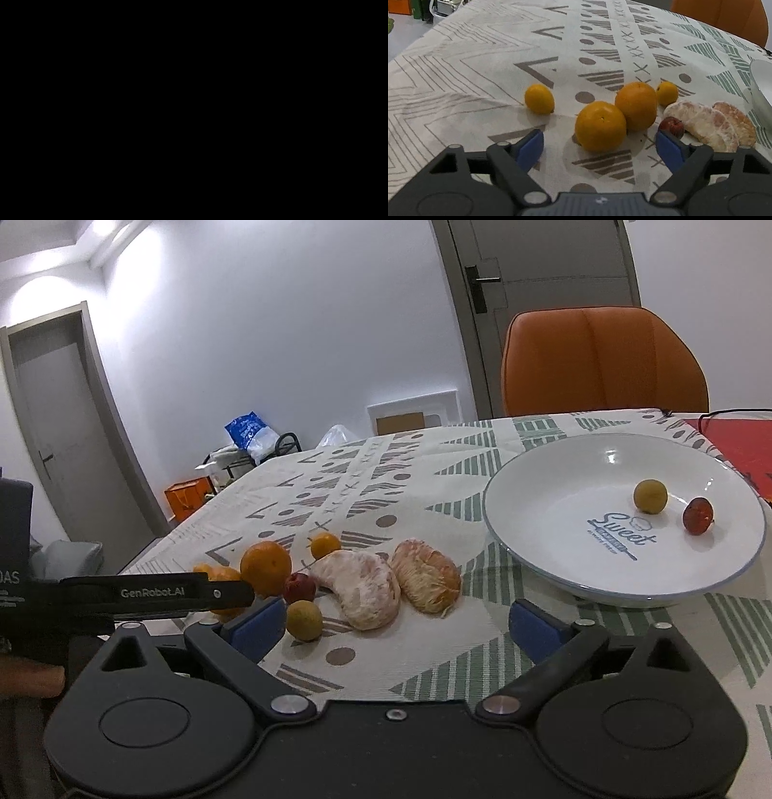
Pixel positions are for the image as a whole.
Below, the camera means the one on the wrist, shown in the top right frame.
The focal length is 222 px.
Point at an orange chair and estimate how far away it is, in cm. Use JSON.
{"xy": [722, 1], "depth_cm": 71.5}
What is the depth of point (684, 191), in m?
0.06
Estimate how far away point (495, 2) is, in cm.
33.3
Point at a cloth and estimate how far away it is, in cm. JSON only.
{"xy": [647, 152], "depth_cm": 17.7}
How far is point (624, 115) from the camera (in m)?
0.17
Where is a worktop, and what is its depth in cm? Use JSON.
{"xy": [484, 60], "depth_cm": 20.9}
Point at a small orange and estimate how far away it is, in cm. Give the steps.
Location: (539, 99)
Edge pixels: (539, 83), (539, 115)
Span in pixels = 115 − 83 = 32 px
Physical span ≈ 2.6 cm
Distance from the camera = focal length × physical span ÷ span in pixels = 222 × 2.6 ÷ 32 = 18.0 cm
